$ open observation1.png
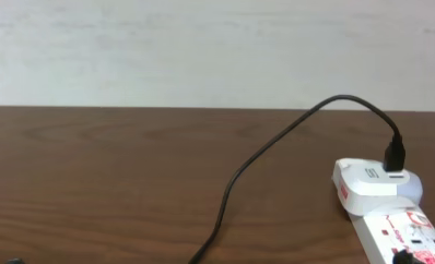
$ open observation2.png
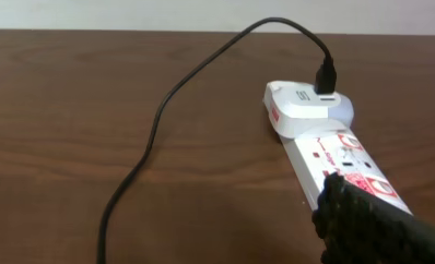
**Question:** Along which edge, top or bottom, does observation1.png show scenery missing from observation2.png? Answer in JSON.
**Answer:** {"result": "top"}

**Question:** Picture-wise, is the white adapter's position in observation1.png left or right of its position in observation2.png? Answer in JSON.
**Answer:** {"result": "right"}

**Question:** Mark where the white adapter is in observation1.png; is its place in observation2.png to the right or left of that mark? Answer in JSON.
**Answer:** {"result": "left"}

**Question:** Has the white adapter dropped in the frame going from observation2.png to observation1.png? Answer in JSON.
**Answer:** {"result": "yes"}

